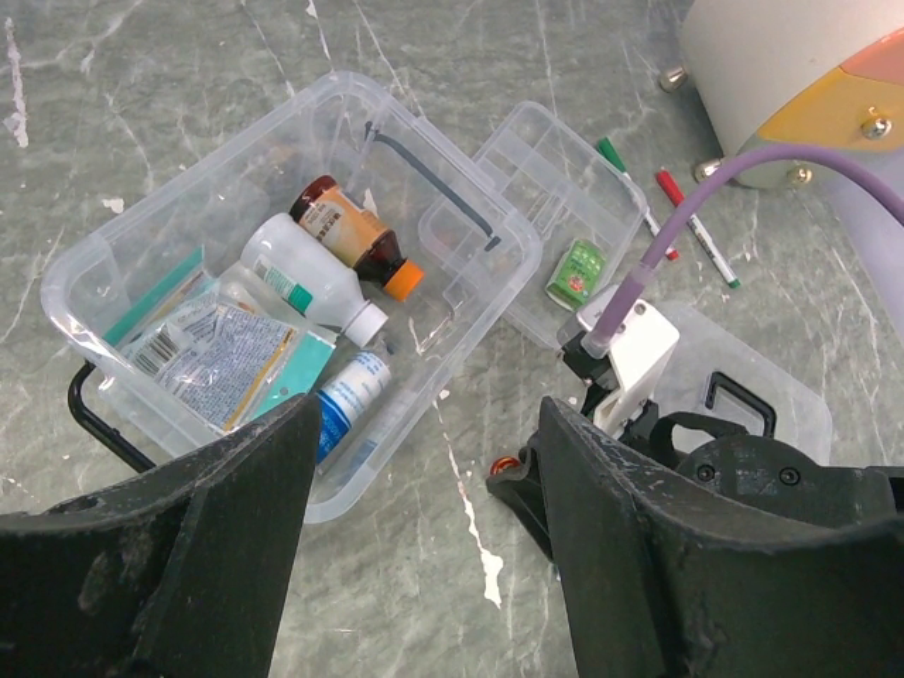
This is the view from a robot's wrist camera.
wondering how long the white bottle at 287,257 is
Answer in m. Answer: 0.101m
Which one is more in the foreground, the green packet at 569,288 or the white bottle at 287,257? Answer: the white bottle
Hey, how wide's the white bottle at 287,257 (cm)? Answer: 4.2cm
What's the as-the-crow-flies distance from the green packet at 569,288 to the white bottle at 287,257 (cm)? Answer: 22.9cm
